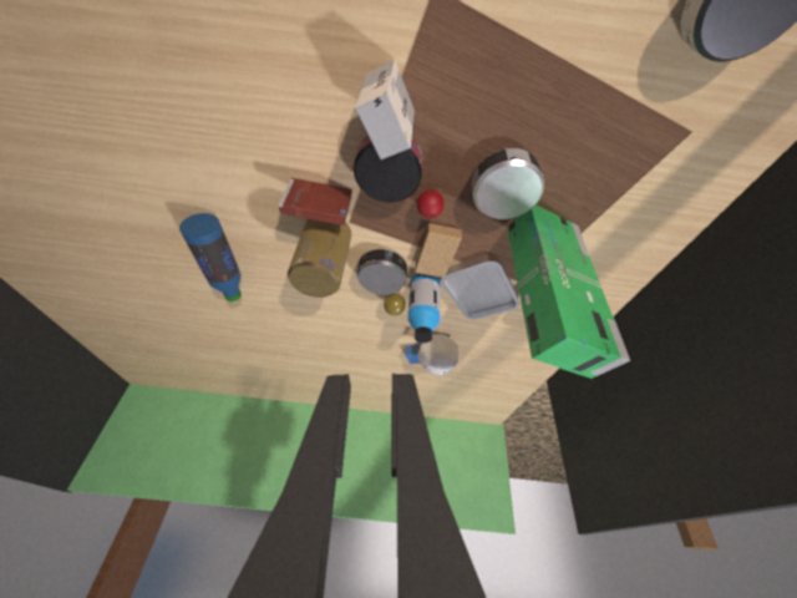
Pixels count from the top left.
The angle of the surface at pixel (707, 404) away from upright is 0 degrees.
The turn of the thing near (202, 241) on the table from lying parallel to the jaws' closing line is 85 degrees.
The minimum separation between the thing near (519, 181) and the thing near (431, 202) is 1.5 in.
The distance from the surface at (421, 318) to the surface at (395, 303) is 3.5 in.
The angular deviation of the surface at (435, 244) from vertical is 90 degrees.
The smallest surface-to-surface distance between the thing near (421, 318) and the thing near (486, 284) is 0.3 in.
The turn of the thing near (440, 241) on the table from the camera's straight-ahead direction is 8 degrees.
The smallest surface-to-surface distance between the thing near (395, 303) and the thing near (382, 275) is 0.8 in.
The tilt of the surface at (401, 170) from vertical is 90 degrees.
